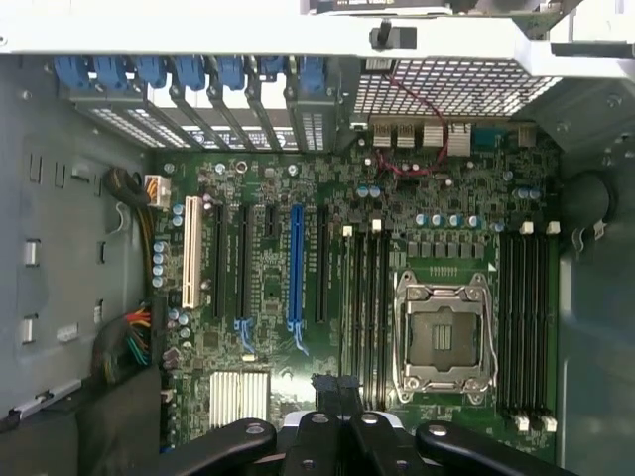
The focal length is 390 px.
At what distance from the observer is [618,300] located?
25.3cm

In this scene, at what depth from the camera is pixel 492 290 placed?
311 mm

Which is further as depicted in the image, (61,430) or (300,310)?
(300,310)

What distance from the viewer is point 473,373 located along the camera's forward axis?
0.305 m

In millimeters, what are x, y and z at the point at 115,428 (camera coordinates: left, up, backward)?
(120, -111, -231)

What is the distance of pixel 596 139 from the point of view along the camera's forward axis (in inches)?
9.22

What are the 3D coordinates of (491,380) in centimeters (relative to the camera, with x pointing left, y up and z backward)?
(-13.7, -10.8, -30.4)

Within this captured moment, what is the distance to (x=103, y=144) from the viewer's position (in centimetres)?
25.7

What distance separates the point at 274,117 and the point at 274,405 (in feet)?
0.723

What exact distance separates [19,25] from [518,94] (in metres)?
0.262

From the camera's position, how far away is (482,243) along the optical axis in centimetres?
31.2

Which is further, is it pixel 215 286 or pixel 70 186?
pixel 215 286

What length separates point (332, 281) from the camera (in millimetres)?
315

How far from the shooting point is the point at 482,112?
10.66 inches

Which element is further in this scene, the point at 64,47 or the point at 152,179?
the point at 152,179

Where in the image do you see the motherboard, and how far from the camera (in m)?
[298,197], 0.317 m

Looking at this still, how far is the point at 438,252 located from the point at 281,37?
0.670 ft

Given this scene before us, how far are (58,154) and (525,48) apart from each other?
24.2cm
